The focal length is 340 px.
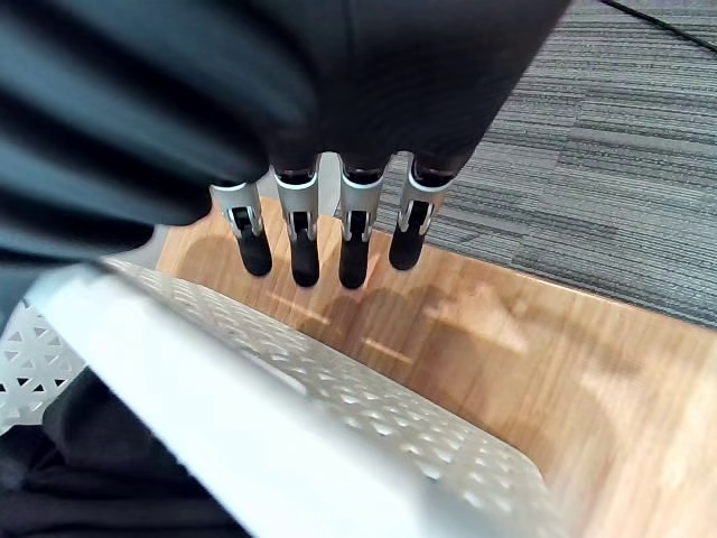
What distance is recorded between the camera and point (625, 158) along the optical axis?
758 mm

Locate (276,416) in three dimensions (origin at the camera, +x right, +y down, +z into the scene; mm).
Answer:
(-15, 28, 71)

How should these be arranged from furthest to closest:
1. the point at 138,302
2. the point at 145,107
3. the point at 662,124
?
1. the point at 662,124
2. the point at 138,302
3. the point at 145,107

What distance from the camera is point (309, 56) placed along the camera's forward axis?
6.0cm

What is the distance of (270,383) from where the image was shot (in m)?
0.08

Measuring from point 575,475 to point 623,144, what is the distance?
2.878 ft

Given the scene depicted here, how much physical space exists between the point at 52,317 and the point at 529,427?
9.23 inches

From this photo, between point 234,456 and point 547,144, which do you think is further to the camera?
point 547,144

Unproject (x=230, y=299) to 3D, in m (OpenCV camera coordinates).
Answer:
(-0.073, 0.010, 0.207)

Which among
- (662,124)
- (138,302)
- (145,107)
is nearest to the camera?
(145,107)

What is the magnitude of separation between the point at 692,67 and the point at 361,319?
1.02 metres

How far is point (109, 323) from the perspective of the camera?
0.09 m

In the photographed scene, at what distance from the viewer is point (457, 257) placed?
0.782ft

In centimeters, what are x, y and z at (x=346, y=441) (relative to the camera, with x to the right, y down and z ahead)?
(-0.1, 3.1, 6.7)

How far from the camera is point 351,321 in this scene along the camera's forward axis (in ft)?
0.86

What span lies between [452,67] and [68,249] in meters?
0.10

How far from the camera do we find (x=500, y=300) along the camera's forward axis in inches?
8.71

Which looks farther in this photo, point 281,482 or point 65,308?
point 65,308

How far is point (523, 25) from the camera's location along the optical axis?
59mm

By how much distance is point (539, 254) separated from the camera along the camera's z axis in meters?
0.80

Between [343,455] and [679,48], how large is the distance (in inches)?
45.84

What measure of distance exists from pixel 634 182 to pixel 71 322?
0.99 m

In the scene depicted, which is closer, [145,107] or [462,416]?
[145,107]
